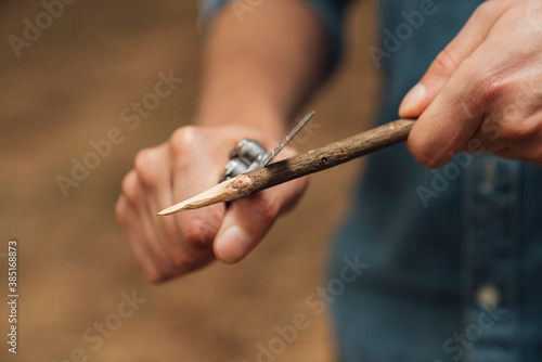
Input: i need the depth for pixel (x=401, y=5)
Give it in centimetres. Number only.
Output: 81.2
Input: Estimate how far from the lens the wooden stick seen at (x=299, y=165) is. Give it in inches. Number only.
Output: 23.9
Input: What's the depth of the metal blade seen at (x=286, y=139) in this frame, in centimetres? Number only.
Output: 60.4
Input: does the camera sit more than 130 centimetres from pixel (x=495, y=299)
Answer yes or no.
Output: No.
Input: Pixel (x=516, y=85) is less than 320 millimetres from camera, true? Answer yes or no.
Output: No.
